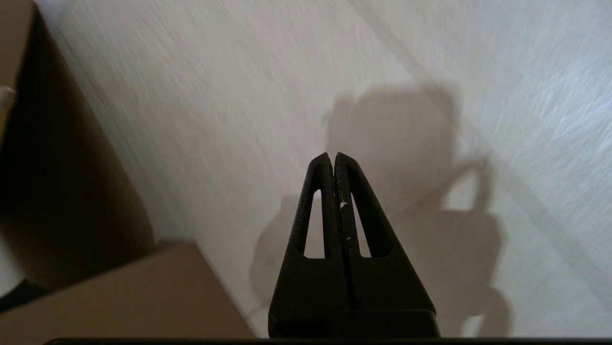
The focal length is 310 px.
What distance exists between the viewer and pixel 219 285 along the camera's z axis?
229mm

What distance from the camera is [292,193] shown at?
0.216 metres

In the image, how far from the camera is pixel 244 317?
0.222 m
